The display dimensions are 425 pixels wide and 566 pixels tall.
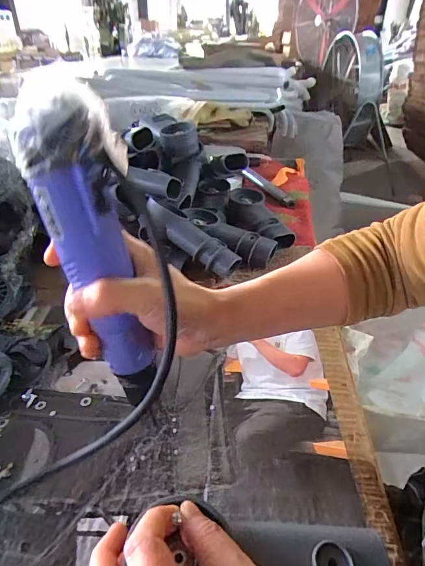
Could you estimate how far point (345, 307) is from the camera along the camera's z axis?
317 mm

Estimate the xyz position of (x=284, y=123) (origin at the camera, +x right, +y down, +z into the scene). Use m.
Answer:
(0.270, -0.596, 1.411)

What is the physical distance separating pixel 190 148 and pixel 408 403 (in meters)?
0.74

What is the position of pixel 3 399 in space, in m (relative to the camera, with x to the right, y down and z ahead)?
(-0.211, 0.118, 0.382)

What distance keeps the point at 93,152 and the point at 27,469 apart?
27.3cm

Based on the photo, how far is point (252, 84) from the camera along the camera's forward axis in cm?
167.9

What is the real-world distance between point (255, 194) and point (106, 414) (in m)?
0.49

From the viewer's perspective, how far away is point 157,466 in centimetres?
32.7

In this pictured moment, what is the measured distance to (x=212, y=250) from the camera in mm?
527

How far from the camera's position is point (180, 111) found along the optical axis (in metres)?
1.06

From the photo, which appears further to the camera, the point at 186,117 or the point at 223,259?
the point at 186,117

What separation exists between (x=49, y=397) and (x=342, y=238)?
322mm

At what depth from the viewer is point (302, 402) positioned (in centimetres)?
37.3

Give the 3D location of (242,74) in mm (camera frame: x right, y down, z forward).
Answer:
(129, -909, 1651)

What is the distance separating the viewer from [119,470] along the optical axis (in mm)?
321

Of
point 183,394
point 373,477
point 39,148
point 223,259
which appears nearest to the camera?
point 39,148

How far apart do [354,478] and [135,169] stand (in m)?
0.49

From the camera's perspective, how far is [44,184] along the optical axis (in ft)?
0.68

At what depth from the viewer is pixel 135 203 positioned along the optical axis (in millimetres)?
583

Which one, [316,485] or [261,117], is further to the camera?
[261,117]

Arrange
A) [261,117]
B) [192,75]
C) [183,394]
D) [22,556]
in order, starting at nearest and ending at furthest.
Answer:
[22,556] → [183,394] → [261,117] → [192,75]

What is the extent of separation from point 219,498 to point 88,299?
197 millimetres

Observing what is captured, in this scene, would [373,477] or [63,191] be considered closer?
[63,191]
